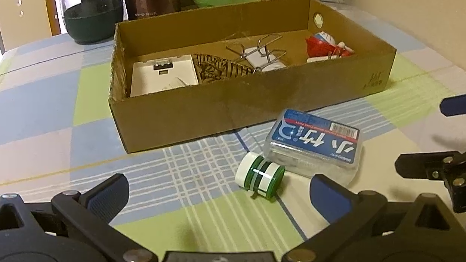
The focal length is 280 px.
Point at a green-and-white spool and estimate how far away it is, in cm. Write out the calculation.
Location: (259, 181)
Endpoints: (251, 193), (267, 160)
Apparent span = √((267 - 251)² + (193 - 160)²) = 37 px
Real span ≈ 3.0 cm
Distance from the camera = focal length · real span / apparent span = 280 · 3.0 / 37 = 22.7 cm
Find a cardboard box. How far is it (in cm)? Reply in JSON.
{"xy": [250, 110], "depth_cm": 27.9}
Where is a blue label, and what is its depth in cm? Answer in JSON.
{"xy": [315, 146], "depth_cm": 22.7}
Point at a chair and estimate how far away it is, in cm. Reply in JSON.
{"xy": [20, 1], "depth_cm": 89.5}
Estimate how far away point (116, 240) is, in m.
0.065
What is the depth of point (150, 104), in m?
0.239
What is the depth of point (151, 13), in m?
0.497
